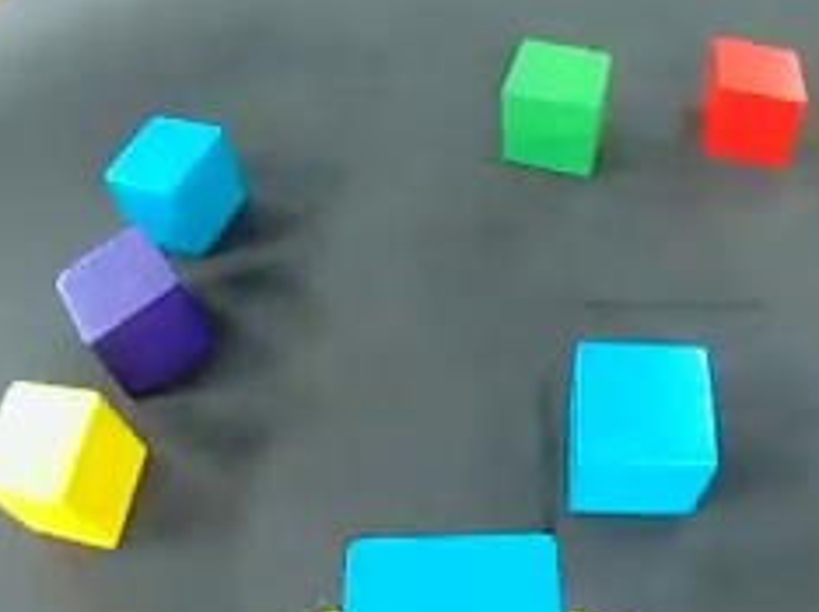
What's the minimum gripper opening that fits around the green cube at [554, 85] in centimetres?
3.2 centimeters
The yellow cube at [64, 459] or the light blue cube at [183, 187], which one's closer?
The yellow cube
